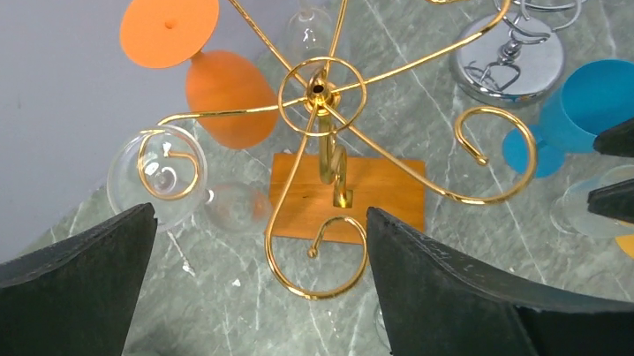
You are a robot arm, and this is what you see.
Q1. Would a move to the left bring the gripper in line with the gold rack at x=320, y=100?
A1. no

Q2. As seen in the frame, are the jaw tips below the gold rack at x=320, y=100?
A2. yes

